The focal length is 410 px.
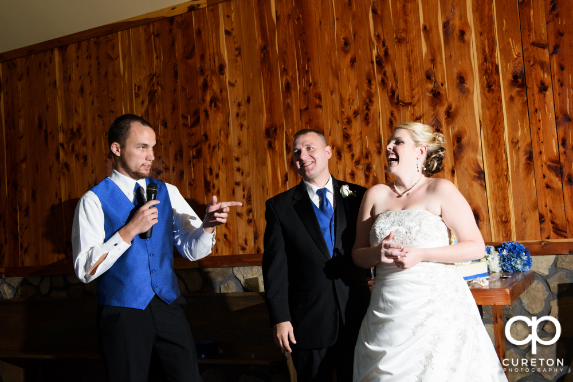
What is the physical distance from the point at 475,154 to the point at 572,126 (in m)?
0.61

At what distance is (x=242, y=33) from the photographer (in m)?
3.56

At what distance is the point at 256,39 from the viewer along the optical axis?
3510mm

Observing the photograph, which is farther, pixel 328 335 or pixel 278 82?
pixel 278 82

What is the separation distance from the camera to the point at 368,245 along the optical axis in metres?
2.02

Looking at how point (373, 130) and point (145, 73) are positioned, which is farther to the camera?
point (145, 73)

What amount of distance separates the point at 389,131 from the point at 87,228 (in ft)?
7.03

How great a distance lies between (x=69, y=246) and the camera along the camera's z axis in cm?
391

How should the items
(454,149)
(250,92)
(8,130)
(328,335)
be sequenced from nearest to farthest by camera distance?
(328,335) < (454,149) < (250,92) < (8,130)

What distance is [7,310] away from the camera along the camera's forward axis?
12.7 feet

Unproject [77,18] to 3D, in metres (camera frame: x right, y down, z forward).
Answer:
(-1.96, -1.62, 3.89)

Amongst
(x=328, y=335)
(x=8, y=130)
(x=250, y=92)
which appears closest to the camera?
(x=328, y=335)

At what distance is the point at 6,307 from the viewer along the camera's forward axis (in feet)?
12.7

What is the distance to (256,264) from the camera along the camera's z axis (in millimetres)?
3395

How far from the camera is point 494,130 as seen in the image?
9.48 feet

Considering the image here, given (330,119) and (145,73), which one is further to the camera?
(145,73)

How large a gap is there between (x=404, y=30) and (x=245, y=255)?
2.15m

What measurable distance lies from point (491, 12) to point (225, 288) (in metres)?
2.91

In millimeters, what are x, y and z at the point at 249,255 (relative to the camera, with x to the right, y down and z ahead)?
(-305, 534, 3420)

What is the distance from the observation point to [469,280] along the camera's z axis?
2.29 metres

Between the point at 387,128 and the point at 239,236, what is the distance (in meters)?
1.48

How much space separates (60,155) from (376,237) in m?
3.43

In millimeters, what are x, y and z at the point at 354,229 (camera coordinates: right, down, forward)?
(355, 199, 2148)
